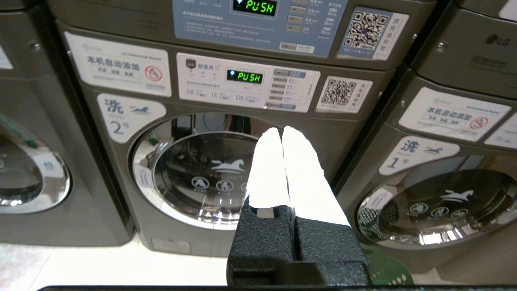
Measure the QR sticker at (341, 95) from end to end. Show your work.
Physical size ≈ 10.0 cm
Endpoints: (321, 93), (364, 98)
Size in the image = √((364 - 321)² + (98 - 93)²) = 43 px
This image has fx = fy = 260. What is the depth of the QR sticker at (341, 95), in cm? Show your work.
Depth = focal length · physical size / size in the image = 260 · 10.0 / 43 = 60.5 cm
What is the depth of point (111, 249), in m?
1.167
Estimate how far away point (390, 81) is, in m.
0.615
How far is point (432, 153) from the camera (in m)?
0.670
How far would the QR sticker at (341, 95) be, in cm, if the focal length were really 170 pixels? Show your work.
Depth = focal length · physical size / size in the image = 170 · 10.0 / 43 = 39.5 cm
